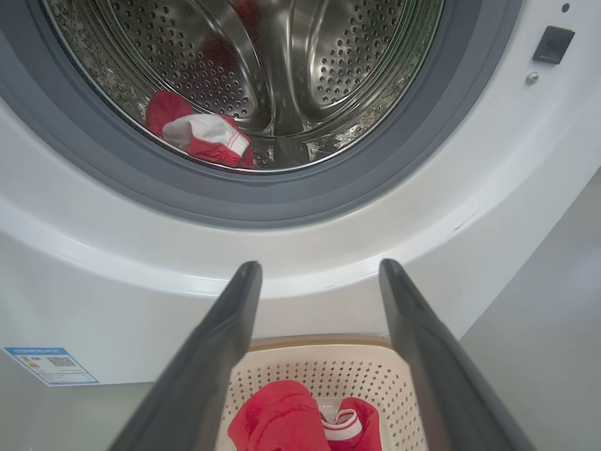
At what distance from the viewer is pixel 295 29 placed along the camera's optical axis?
18.94 inches

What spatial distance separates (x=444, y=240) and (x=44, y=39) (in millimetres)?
356

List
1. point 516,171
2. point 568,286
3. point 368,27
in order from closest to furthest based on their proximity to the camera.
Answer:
point 516,171, point 368,27, point 568,286

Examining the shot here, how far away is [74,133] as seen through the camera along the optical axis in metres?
0.215

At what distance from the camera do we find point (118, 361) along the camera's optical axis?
37.7cm

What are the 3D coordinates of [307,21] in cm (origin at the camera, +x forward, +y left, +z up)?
(47.6, -1.1, 31.2)

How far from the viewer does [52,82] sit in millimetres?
211

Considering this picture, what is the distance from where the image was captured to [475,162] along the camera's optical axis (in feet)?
0.822

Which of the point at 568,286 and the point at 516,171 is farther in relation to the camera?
the point at 568,286

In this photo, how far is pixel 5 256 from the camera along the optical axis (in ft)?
0.826

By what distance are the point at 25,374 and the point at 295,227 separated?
19.56 inches

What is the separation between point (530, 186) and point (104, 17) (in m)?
0.606

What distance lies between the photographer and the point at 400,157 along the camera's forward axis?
24.5 centimetres

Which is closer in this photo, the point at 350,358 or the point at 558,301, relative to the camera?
the point at 350,358

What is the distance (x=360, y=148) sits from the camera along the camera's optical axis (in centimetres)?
28.5

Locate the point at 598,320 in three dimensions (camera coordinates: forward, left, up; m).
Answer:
(0.587, -0.643, -0.203)

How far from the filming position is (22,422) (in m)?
0.404

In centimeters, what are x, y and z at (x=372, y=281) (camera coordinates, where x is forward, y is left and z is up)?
(31.5, -7.6, -6.0)

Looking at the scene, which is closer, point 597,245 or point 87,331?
point 87,331

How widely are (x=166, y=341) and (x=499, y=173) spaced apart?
0.386 m

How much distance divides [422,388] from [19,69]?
263mm

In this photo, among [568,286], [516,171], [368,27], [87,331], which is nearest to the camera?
[516,171]

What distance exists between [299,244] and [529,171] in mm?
209
